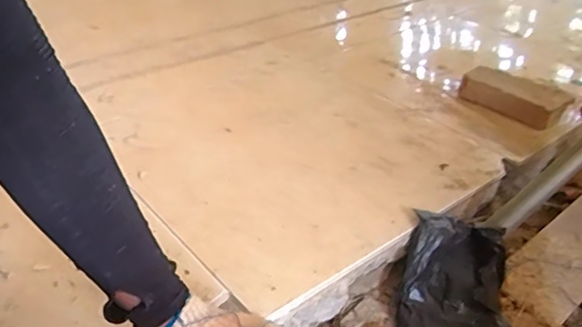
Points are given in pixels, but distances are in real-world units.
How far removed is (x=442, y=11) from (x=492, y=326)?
1052 mm

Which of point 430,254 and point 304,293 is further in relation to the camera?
point 430,254

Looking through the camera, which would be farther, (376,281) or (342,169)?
(342,169)

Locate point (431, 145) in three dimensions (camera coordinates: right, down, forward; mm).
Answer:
(224, -29, 839)

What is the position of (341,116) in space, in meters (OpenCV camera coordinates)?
(0.088, -0.081, 0.915)

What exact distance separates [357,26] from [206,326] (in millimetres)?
1064

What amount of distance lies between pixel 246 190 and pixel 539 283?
1.343ft

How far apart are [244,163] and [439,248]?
1.022 feet

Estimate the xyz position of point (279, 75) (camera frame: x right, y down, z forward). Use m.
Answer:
(-0.023, -0.180, 1.081)

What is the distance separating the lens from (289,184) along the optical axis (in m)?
0.759

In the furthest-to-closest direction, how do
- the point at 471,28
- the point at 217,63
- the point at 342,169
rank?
the point at 471,28 → the point at 217,63 → the point at 342,169

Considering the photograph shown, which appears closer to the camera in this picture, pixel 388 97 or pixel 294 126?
pixel 294 126

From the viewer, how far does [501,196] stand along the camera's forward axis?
855mm

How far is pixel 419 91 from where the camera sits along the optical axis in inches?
39.67

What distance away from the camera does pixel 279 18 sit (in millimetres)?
1357

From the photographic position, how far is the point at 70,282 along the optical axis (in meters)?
0.588

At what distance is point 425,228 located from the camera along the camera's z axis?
663mm

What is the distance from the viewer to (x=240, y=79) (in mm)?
1065

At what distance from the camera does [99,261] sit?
15.39 inches

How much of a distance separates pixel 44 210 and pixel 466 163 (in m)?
0.608

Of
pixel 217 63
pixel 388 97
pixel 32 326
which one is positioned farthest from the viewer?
pixel 217 63

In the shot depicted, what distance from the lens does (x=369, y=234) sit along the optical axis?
0.663 meters

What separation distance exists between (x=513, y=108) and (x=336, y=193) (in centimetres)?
38.4
